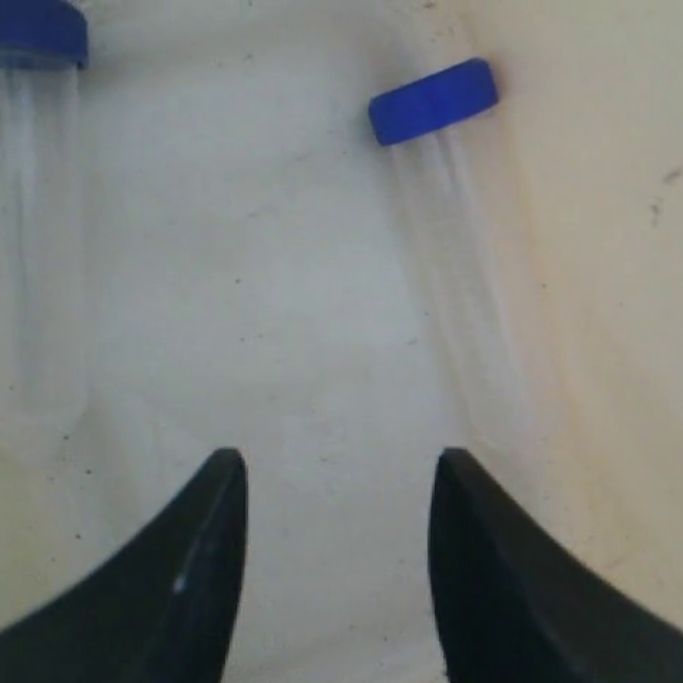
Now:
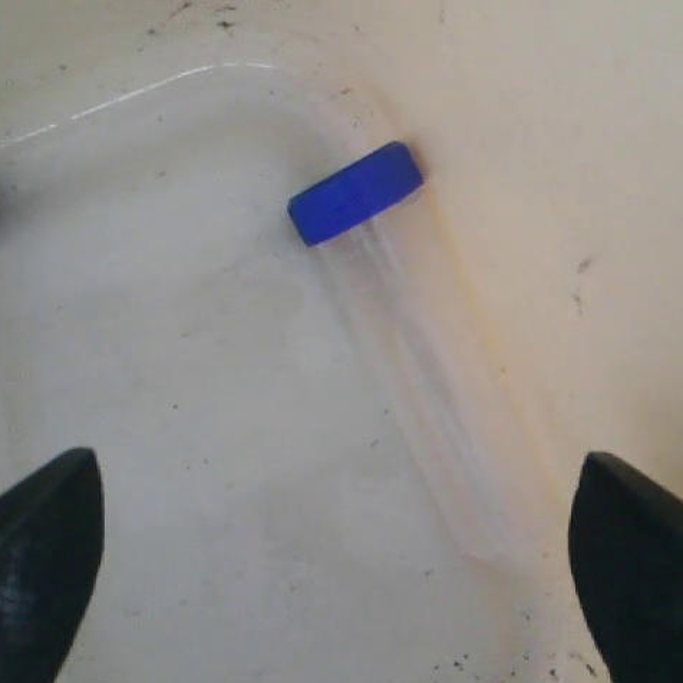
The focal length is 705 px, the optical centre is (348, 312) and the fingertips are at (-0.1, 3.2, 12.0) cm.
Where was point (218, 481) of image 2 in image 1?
[268, 356]
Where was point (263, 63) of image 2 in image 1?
out of view
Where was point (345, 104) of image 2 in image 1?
[427, 17]
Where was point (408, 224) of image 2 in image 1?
[478, 139]
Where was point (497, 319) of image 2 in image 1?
[553, 234]
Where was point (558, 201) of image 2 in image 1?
[657, 117]
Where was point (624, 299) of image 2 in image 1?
out of view
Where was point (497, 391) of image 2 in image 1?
[535, 304]
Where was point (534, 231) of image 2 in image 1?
[620, 147]
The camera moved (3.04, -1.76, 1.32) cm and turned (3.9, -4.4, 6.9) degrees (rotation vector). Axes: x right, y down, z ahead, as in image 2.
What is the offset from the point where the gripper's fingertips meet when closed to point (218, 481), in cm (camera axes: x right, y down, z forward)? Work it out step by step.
In image 1: (268, 356)
Lens distortion: small
Without the rotation = (268, 356) rotated by (-3.9, 4.4, -6.9) degrees = (331, 410)
Parallax in x = 331 - 218 = 113 px
Pixels from centre = 331 - 348 = -17 px
Depth = (focal length · move right - pixels from centre · move ahead) / parallax = (705 · 3.04 - (-17) · 1.32) / 113 = (2143.2 - (-22.44)) / 113 = 2165.64 / 113 = 19.2 cm
Right of the camera = (x - centre x) · depth / focal length = (218 - 348) · 19.2 / 705 = -3.5 cm
Down from the camera = (y - centre y) · depth / focal length = (481 - 312) · 19.2 / 705 = 4.6 cm
Offset = (right, down, depth) - fingertips = (-3.5, 4.6, 19.2) - (-0.1, 3.2, 12.0) = (-3.4, 1.4, 7.2) cm
Would the fingertips close on that exact spot? no
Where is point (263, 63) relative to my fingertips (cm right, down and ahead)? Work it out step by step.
In image 1: out of view, so can't triangulate
Depth by eye ≈ 18.3 cm
Right of the camera = (x - centre x) · depth / focal length = (263 - 348) · 18.3 / 705 = -2.2 cm
Down from the camera = (y - centre y) · depth / focal length = (63 - 312) · 18.3 / 705 = -6.5 cm
Offset = (right, down, depth) - fingertips = (-2.2, -6.5, 18.3) - (-0.1, 3.2, 12.0) = (-2.1, -9.7, 6.3) cm
Would the fingertips close on that exact spot? no
